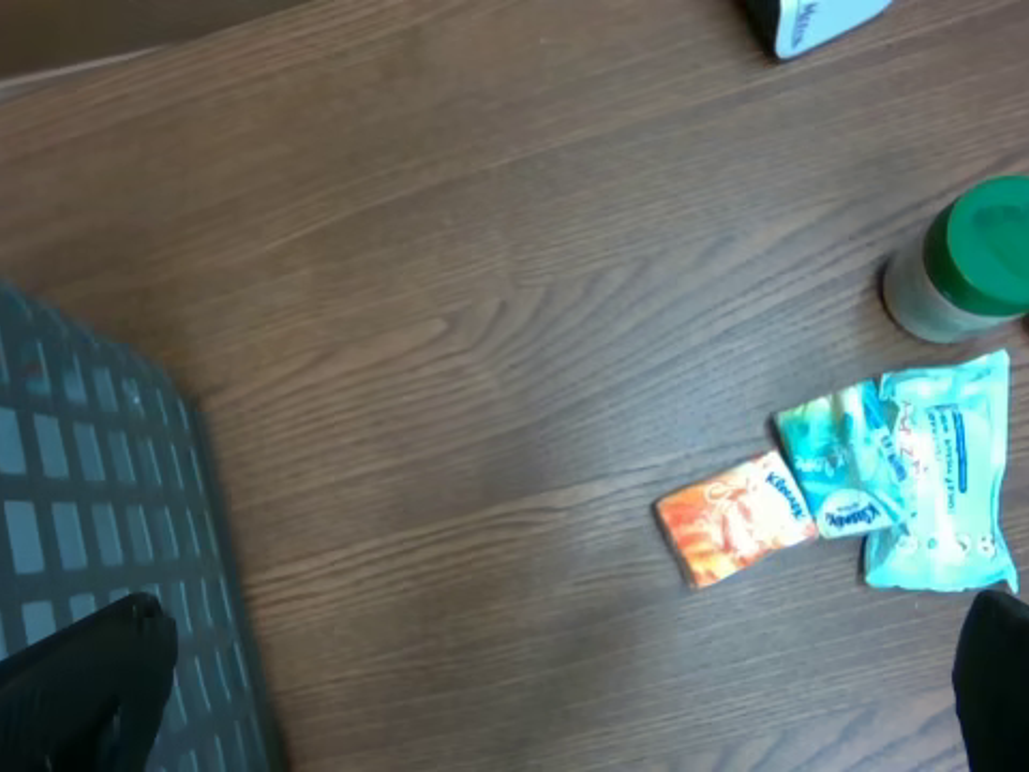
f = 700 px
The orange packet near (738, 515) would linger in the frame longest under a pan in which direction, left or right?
Right
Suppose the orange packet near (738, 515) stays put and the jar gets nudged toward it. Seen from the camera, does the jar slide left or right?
Left
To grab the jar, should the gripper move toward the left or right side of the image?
Right
